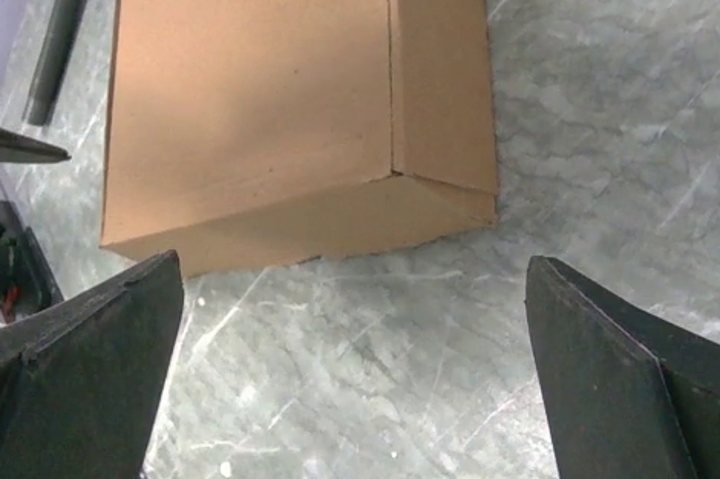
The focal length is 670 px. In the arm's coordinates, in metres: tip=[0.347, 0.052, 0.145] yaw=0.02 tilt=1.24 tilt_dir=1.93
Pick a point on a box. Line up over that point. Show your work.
Box: pixel (302, 110)
Spot straight below the gripper: (622, 300)
Error right in the picture ≈ -0.108 m
Error up in the picture ≈ 0.083 m
Picture right, in the arm's axes = (cos(yaw), sin(yaw)) = (cos(0.02), sin(0.02)) = (1.000, 0.020)
Picture up, in the arm's axes = (-sin(yaw), cos(yaw)) = (-0.020, 1.000)
Move = error right × picture right + error up × picture up = -0.108 × (1.000, 0.020) + 0.083 × (-0.020, 1.000) = (-0.110, 0.081) m
Goal = tip + move = (0.347, 0.052) + (-0.110, 0.081) = (0.237, 0.133) m
Length of the move = √((-0.110)² + 0.081²) = 0.137 m
Already lined up (within 0.02 m)? 0.137 ≥ 0.02, so no
